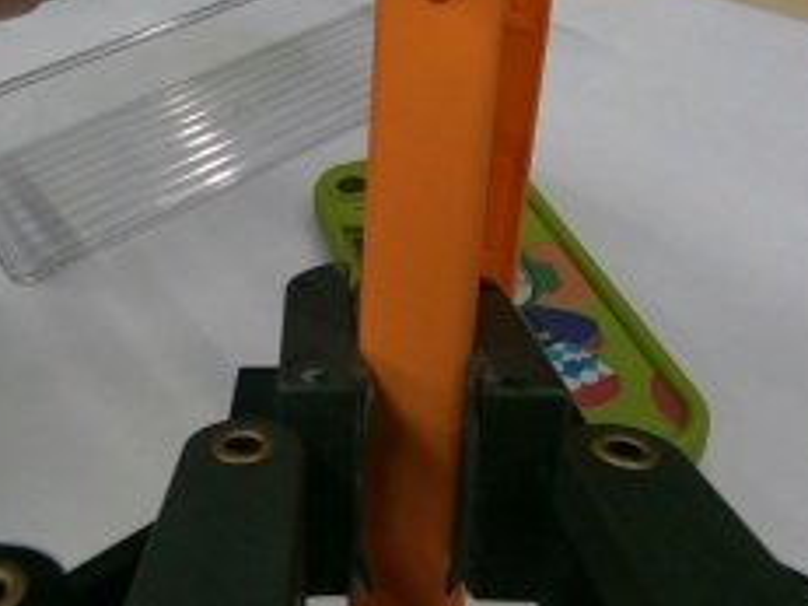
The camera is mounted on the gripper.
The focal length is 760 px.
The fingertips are 4 inches off the work surface.
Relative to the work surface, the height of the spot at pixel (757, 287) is 0 inches.
